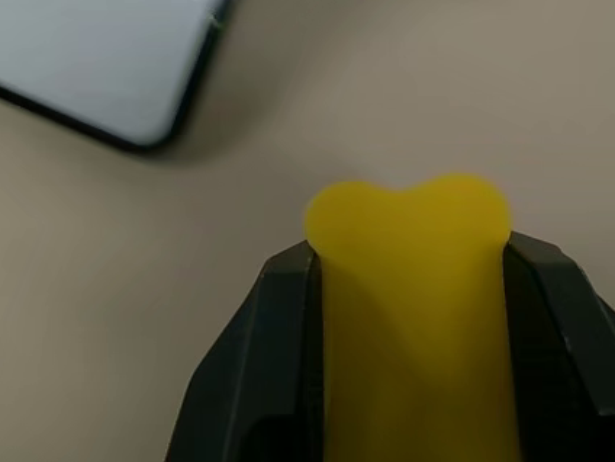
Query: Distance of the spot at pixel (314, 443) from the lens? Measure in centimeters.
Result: Approximately 6.8 cm.
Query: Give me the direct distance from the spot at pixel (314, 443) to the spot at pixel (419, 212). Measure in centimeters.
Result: Roughly 3.9 cm.
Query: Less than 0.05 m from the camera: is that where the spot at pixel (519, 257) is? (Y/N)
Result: N.
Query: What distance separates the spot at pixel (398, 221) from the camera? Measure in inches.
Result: The depth is 3.5 in.
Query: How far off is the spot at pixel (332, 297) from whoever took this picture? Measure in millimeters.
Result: The depth is 87 mm.
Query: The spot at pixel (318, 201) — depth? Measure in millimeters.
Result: Estimated at 93 mm.
